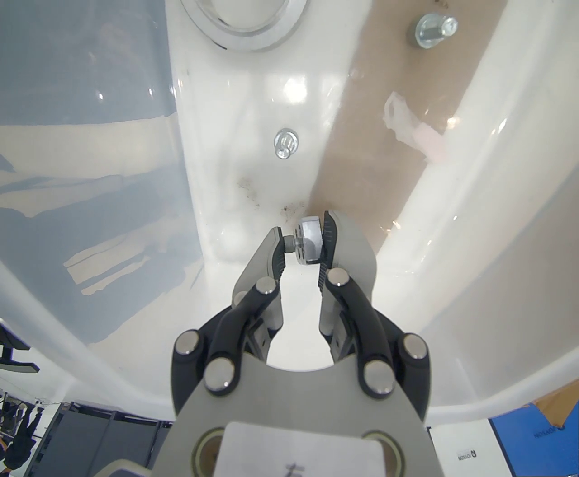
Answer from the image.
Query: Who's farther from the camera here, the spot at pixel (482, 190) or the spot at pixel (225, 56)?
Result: spot at pixel (482, 190)
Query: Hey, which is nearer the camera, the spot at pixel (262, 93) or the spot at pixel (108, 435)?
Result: spot at pixel (262, 93)
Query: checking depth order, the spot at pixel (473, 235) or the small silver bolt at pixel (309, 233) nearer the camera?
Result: small silver bolt at pixel (309, 233)
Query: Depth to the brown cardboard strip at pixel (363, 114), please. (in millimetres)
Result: 108
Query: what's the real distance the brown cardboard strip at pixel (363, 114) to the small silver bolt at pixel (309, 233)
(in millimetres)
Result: 67
